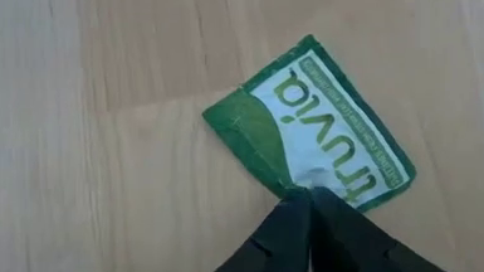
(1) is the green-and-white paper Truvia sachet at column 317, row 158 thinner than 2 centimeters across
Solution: No.
